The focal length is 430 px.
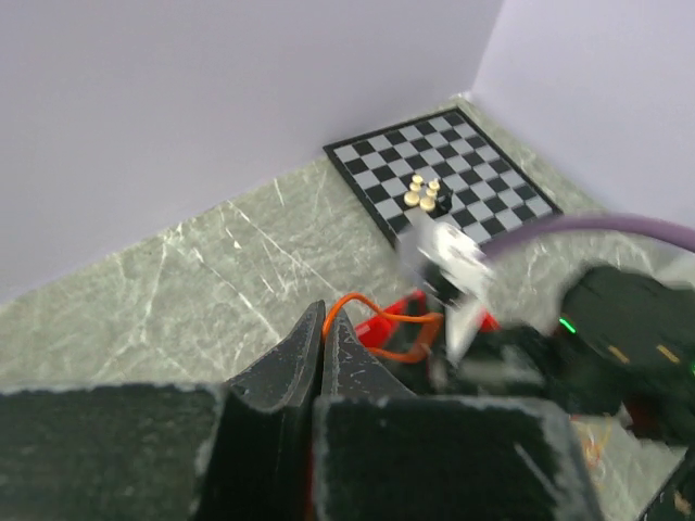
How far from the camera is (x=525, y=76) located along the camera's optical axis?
83.3 cm

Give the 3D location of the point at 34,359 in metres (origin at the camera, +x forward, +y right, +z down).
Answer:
(0.544, -0.403, 0.125)

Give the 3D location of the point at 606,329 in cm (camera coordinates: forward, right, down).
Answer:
(21.1, 13.0, 3.3)

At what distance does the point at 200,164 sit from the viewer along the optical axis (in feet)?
2.08

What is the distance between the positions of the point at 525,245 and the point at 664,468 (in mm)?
359

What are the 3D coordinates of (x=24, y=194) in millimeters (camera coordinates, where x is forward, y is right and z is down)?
(504, -386, -82)

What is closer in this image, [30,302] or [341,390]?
[341,390]

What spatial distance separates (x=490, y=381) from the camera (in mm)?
266

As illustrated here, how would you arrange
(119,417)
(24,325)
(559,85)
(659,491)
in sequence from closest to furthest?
(119,417) → (659,491) → (24,325) → (559,85)

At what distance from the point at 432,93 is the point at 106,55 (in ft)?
2.02

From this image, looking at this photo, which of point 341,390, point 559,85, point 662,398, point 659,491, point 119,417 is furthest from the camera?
point 559,85

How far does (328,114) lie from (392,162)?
0.14m

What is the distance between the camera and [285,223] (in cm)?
69.9

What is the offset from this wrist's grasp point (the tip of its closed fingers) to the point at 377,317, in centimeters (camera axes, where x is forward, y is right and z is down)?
(38.6, 4.5, 5.0)

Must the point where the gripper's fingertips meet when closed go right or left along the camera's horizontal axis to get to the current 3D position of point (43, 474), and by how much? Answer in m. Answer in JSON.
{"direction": "left", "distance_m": 0.016}

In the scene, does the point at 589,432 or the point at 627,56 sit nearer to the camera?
the point at 589,432

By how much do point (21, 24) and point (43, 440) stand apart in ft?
1.69

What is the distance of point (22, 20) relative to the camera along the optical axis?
0.39 metres

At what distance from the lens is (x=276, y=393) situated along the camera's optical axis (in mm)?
74

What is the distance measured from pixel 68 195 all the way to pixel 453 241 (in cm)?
51.4

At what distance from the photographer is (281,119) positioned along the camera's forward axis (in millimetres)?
669

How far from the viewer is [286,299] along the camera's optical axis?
0.62 m

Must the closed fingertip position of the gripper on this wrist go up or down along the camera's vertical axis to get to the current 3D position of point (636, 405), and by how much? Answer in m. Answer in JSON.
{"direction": "down", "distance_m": 0.071}

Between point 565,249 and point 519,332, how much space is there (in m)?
0.52

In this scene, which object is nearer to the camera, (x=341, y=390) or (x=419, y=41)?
(x=341, y=390)

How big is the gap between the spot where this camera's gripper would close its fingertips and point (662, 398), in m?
0.22

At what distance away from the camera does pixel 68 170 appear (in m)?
0.52
